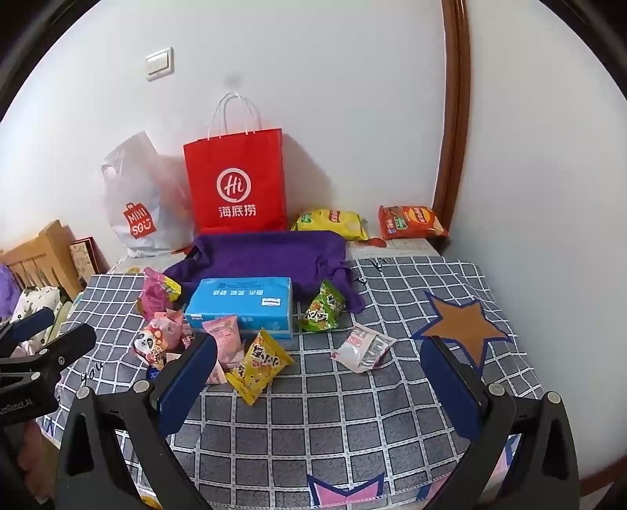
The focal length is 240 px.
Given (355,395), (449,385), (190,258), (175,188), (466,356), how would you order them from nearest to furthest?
(449,385) → (355,395) → (466,356) → (190,258) → (175,188)

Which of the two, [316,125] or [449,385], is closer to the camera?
[449,385]

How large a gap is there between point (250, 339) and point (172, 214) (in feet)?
1.308

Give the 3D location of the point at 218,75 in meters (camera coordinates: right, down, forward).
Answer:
(-0.250, -0.480, 0.426)

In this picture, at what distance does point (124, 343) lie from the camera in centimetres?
30.3

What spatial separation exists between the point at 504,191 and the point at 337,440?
1.895 ft

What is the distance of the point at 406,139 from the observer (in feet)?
1.885

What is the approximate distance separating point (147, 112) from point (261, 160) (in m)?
0.403

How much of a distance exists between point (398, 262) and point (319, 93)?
0.455 metres

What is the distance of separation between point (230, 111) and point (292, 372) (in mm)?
600

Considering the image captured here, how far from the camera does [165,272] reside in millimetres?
416

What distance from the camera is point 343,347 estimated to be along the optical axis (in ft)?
1.050

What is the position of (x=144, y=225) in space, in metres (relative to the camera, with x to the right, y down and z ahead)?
(-0.448, -0.108, 0.498)

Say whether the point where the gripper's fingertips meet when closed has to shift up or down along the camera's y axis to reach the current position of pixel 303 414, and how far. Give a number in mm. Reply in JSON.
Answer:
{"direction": "down", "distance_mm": 135}

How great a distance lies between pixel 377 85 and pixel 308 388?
67.4 centimetres

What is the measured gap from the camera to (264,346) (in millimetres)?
273

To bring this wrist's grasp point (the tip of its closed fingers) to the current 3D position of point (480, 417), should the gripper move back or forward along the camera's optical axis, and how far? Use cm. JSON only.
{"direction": "back", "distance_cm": 7.8}

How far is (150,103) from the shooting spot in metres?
0.426

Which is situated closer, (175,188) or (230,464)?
(230,464)

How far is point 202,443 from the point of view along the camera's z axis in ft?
0.655

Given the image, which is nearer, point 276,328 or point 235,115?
point 276,328

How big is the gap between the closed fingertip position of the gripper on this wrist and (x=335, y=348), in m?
0.218

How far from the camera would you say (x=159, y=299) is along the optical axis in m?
0.351

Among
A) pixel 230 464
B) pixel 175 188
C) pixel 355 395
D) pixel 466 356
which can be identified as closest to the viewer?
pixel 230 464

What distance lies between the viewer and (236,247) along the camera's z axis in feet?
1.835

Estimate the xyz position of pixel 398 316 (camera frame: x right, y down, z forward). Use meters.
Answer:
(0.132, 0.081, 0.378)

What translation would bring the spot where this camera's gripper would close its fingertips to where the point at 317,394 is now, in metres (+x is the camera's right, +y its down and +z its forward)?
(-0.002, 0.118, 0.137)
